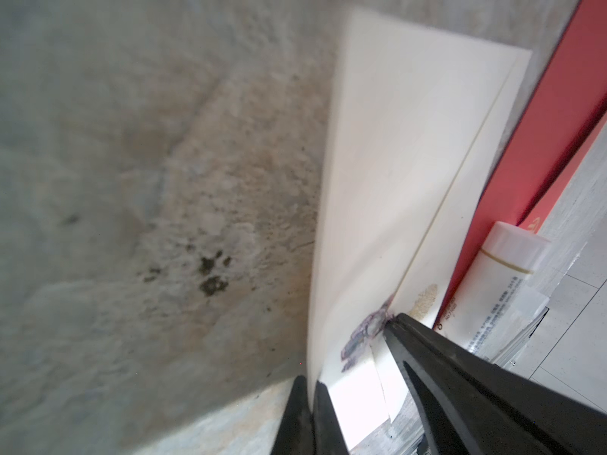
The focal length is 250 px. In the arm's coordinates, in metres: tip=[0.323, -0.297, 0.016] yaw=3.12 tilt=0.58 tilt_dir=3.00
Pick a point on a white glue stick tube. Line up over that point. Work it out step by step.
White glue stick tube: pixel (513, 250)
Where the gripper would land: (291, 375)
Gap right in the image ≈ 0.120 m
Gap up in the image ≈ 0.023 m
Image right, in the arm's axes = (cos(yaw), sin(yaw)) = (cos(3.12), sin(3.12)) = (-1.000, 0.022)
Image up, in the arm's axes = (-sin(yaw), cos(yaw)) = (-0.022, -1.000)
Move = gap right × image right + gap up × image up = 0.120 × (-1.000, 0.022) + 0.023 × (-0.022, -1.000) = (-0.121, -0.020) m
Goal = tip + move = (0.323, -0.297) + (-0.121, -0.020) = (0.202, -0.317) m
Length of the move = √((-0.121)² + (-0.020)²) = 0.123 m
Lined up already (within 0.02 m)? 0.123 ≥ 0.02, so no
